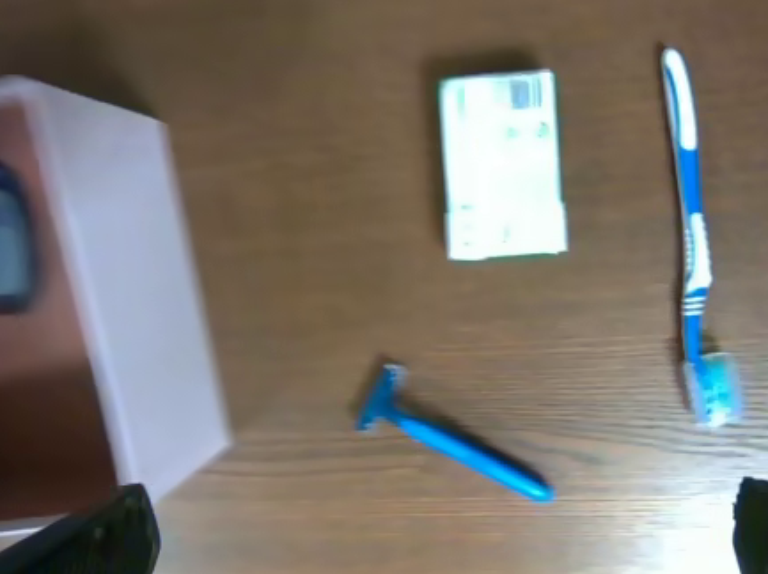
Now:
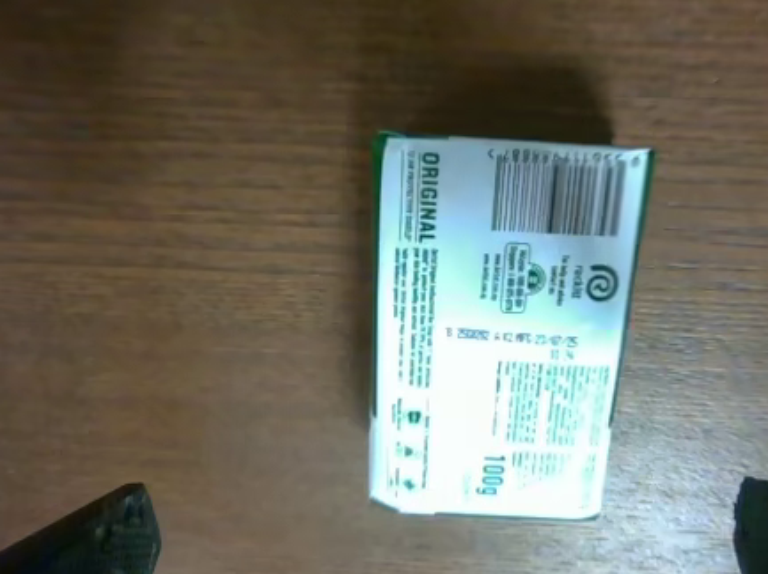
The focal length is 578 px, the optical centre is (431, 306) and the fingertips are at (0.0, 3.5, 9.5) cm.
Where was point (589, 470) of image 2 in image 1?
[555, 223]
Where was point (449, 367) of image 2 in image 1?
[480, 180]
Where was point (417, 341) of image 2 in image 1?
[464, 169]
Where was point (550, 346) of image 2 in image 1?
[525, 162]
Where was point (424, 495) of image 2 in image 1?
[476, 248]
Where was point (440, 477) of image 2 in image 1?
[482, 237]
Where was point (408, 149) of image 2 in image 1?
[451, 87]
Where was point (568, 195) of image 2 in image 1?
[521, 94]
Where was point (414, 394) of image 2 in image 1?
[465, 196]
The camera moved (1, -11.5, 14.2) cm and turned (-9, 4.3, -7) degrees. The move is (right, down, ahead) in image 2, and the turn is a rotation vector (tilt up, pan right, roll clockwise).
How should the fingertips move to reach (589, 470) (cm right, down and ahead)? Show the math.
Same point in image 1: (555, 223)
Lens distortion: small
Corrected for the turn = (555, 223) rotated by (9, -4.3, 7) degrees = (529, 143)
Shift in y = 143 - 470 = -327 px
Pixels from centre = 143 - 306 = -163 px
Depth = (focal length * move down - pixels from centre * move ahead) / shift = (578 * (-11.5) - (-163) * 14.2) / (-327) = (-6647 - (-2314.6)) / (-327) = -4332.4 / (-327) = 13.2 cm
Right of the camera = (x - centre x) * depth / focal length = (589 - 431) * 13.2 / 578 = 3.6 cm
Down from the camera = (y - centre y) * depth / focal length = (470 - 306) * 13.2 / 578 = 3.7 cm
Offset = (right, down, depth) - fingertips = (3.6, 3.7, 13.2) - (0.0, 3.5, 9.5) = (3.6, 0.2, 3.7) cm
Between the fingers? no
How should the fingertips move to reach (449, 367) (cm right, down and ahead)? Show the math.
Same point in image 1: (480, 180)
Lens distortion: small
Corrected for the turn = (480, 180) rotated by (9, -4.3, 7) degrees = (459, 86)
Shift in y = 86 - 367 = -281 px
Pixels from centre = 86 - 306 = -220 px
Depth = (focal length * move down - pixels from centre * move ahead) / shift = (578 * (-11.5) - (-220) * 14.2) / (-281) = (-6647 - (-3124)) / (-281) = -3523 / (-281) = 12.5 cm
Right of the camera = (x - centre x) * depth / focal length = (449 - 431) * 12.5 / 578 = 0.4 cm
Down from the camera = (y - centre y) * depth / focal length = (367 - 306) * 12.5 / 578 = 1.3 cm
Offset = (right, down, depth) - fingertips = (0.4, 1.3, 12.5) - (0.0, 3.5, 9.5) = (0.4, -2.2, 3.0) cm
Between the fingers? no
